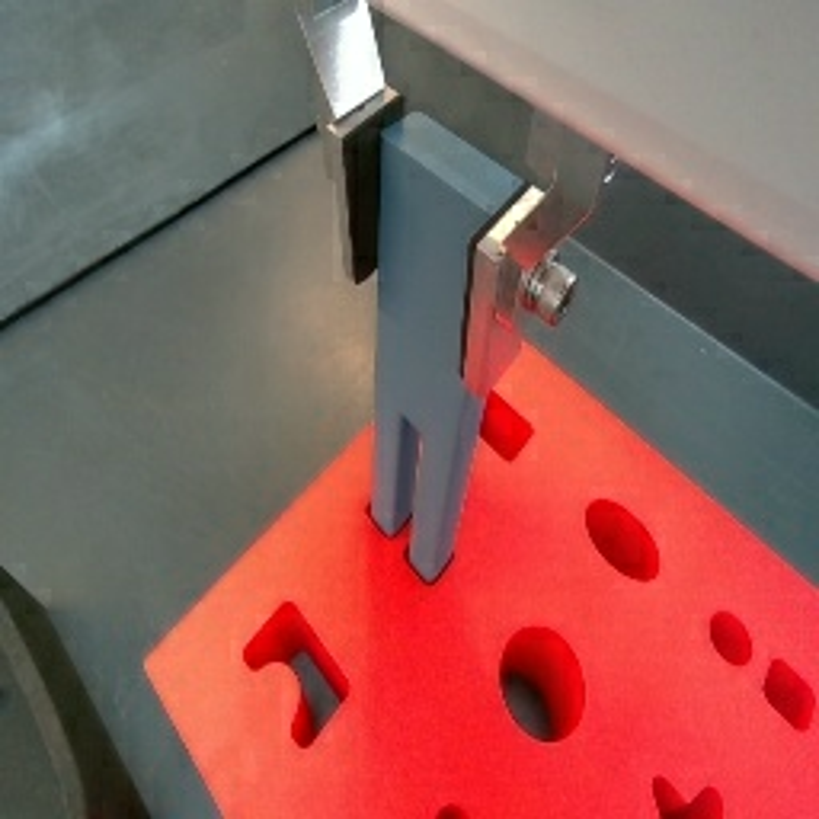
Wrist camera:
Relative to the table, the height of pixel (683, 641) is 2.0 inches.
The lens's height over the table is 10.2 inches.
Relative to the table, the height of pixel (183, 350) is 0.0 inches.
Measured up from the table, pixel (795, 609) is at 2.0 inches.
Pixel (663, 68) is 9.1 inches above the table.
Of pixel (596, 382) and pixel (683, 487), pixel (596, 382) is lower.
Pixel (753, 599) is 2.0 inches above the table.
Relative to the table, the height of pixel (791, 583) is 2.0 inches.
